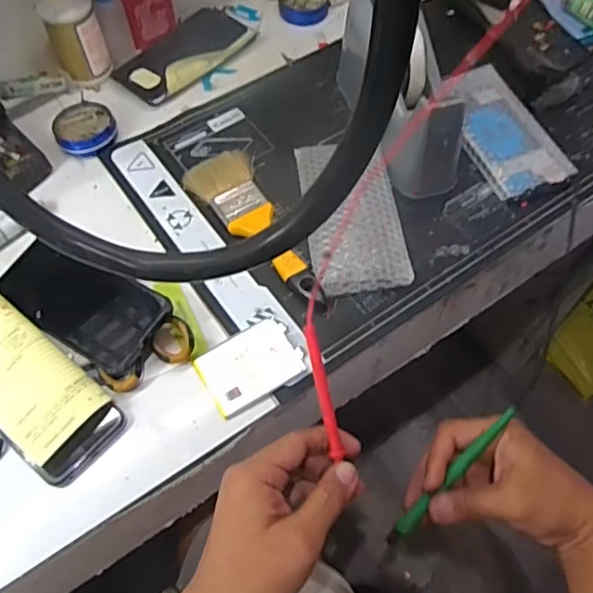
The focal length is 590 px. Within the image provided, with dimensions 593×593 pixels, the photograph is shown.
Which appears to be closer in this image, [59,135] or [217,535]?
[217,535]

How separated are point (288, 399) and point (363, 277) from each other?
0.422ft

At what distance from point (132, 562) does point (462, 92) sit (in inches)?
26.20

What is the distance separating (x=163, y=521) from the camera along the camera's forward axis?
53.2 cm

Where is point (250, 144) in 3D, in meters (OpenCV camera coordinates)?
(-0.048, -0.160, 0.627)

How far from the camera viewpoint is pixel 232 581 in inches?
13.45

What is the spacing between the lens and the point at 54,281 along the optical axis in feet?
2.446

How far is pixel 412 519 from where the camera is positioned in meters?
0.430

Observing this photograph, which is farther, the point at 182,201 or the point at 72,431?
the point at 182,201

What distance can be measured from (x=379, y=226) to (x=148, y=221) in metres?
0.224

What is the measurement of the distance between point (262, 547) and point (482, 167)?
43.1 centimetres

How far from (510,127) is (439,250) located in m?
0.174

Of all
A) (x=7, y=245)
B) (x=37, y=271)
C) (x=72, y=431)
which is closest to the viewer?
(x=72, y=431)

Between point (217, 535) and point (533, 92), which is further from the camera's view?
point (533, 92)

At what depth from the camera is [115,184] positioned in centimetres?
60.3

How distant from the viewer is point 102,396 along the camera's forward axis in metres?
0.475

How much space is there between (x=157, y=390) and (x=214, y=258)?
0.452 m

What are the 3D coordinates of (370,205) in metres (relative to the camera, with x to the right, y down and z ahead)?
(0.070, -0.085, 0.554)

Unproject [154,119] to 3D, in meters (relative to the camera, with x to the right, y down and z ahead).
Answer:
(-0.154, -0.191, 0.647)

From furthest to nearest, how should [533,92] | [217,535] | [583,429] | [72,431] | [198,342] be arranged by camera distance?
[583,429] → [533,92] → [198,342] → [72,431] → [217,535]

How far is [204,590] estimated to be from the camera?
1.143 feet

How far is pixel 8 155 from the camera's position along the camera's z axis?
61.1 centimetres

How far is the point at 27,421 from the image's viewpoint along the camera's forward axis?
45.8 centimetres
